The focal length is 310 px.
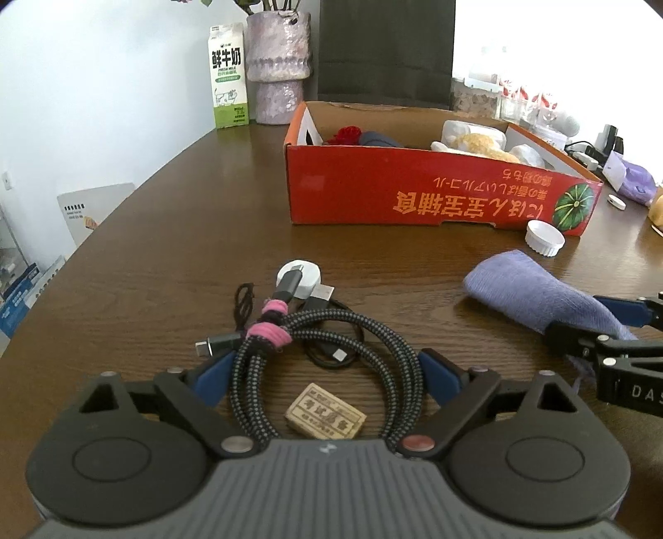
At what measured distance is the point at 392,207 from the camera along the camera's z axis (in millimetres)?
247

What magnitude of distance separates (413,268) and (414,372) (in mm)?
100

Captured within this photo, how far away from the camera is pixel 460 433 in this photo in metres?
0.064

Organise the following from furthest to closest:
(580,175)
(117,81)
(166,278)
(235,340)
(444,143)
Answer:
1. (117,81)
2. (444,143)
3. (580,175)
4. (166,278)
5. (235,340)

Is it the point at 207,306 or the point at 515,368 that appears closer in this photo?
the point at 515,368

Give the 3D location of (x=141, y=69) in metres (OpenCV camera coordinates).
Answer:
(-0.480, -0.531, 0.545)

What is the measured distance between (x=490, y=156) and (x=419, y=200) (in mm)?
110

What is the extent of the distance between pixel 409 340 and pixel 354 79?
0.516 meters

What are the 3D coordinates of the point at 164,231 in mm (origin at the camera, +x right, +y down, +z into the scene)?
(-156, -44, 262)

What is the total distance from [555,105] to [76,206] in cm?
147.3

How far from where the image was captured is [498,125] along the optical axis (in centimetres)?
39.0

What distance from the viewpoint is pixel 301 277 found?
0.190 metres

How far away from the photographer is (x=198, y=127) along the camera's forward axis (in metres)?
0.661

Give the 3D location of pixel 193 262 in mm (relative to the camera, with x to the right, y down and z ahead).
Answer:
(-106, -12, 225)

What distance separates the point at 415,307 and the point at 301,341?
75 mm

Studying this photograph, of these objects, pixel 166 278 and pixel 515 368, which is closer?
pixel 515 368

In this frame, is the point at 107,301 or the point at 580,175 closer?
the point at 107,301

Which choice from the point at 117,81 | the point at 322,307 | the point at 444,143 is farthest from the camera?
the point at 117,81

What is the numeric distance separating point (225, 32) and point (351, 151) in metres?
0.507

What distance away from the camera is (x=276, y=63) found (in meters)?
0.462

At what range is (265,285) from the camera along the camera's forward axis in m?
0.205

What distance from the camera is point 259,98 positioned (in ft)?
1.753

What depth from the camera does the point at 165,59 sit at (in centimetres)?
53.6
